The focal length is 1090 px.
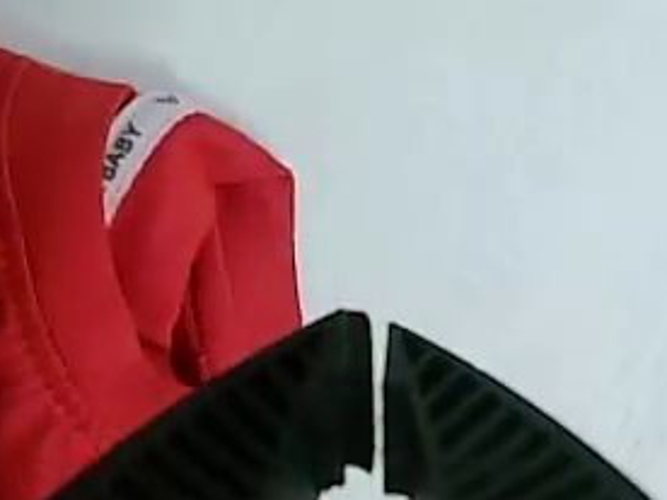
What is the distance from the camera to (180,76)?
0.237 metres

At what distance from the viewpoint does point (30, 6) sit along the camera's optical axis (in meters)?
0.231

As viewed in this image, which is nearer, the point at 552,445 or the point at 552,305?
the point at 552,445

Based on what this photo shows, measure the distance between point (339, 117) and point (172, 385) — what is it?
68 mm

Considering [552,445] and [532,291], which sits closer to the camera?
[552,445]

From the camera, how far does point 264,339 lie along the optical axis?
0.240 m

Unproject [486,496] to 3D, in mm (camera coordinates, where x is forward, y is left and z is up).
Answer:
(99, -14, -22)

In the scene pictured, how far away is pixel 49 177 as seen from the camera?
0.755 ft

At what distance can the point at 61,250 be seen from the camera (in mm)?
231

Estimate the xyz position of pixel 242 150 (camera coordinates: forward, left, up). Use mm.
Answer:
(239, 20, 22)

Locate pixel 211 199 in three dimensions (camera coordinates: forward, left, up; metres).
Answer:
(0.238, 0.026, 0.011)

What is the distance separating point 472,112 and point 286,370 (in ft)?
0.456

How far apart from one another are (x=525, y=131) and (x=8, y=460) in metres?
0.132

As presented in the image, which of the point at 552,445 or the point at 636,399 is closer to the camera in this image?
the point at 552,445

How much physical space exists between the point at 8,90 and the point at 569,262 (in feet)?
0.424

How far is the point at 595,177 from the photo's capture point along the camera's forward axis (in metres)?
0.255

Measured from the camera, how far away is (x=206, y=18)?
23.8cm

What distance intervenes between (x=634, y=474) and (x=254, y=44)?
132 mm

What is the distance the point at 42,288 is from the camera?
0.754 feet

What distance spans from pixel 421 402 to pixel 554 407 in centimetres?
14.5

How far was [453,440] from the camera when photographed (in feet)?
0.353
